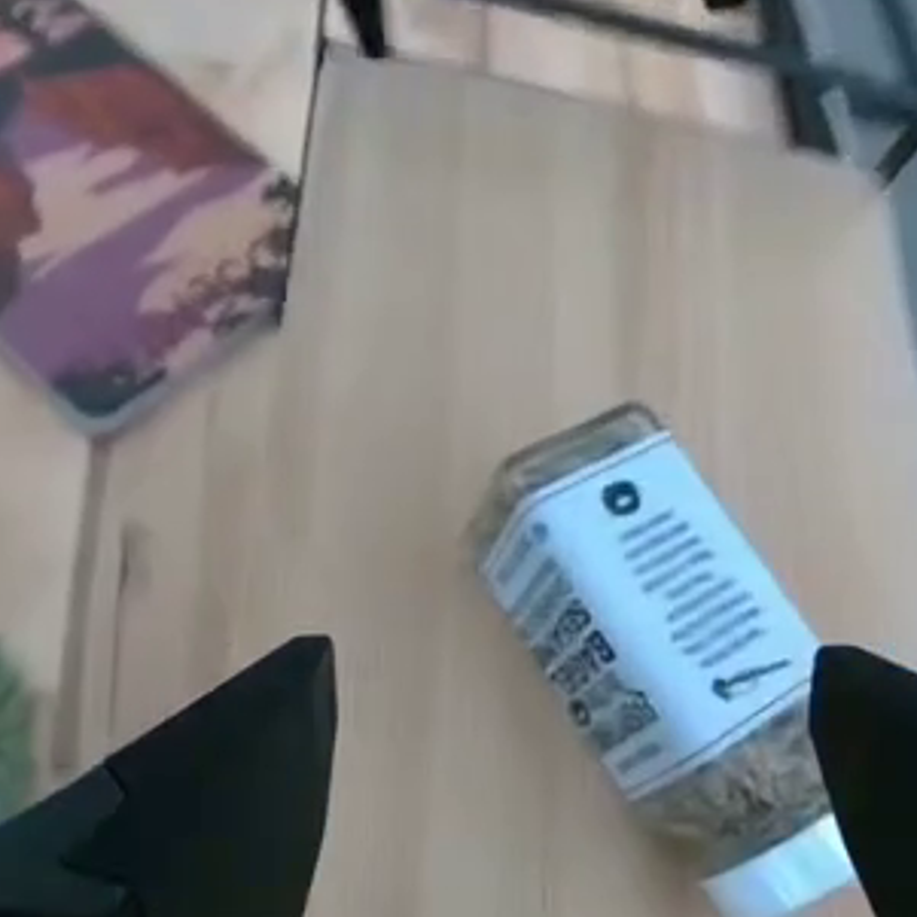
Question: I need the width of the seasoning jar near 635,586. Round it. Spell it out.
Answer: Five centimetres.

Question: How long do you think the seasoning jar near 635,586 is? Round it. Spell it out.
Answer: Eleven centimetres.

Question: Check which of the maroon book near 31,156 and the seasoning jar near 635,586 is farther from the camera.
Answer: The maroon book.

